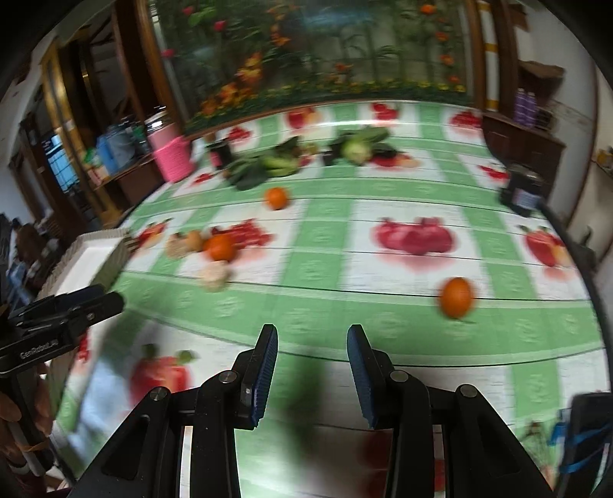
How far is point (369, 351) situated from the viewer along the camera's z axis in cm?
9.2

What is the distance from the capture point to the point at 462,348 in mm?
136

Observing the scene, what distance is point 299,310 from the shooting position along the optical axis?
0.613 ft

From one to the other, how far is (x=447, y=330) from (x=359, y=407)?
0.278 feet

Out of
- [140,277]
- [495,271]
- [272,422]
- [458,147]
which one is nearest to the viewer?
[272,422]

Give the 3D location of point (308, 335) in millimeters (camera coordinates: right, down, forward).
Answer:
(0, 46, 171)

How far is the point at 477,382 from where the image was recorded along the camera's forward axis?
0.383 feet

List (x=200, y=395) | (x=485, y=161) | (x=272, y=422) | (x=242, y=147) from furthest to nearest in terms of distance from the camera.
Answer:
(x=242, y=147)
(x=485, y=161)
(x=272, y=422)
(x=200, y=395)

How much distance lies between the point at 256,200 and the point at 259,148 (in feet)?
0.928

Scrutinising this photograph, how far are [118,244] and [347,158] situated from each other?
1.275 ft

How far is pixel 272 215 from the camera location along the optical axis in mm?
286

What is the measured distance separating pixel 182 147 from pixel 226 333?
494 mm

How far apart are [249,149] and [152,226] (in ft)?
1.020

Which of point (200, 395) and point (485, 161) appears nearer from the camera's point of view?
point (200, 395)

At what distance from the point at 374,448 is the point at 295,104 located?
1.377 meters

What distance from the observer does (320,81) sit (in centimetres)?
94.6

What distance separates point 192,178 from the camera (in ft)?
1.566

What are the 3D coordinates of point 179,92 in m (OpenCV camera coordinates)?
(-0.799, -1.122, 0.982)

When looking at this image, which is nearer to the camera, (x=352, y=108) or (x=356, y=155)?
(x=356, y=155)

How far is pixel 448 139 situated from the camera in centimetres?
38.9

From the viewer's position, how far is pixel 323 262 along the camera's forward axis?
0.713ft

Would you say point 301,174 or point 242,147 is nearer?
point 301,174

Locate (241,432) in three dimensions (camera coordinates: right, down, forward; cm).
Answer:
(-4.4, 10.5, 12.5)
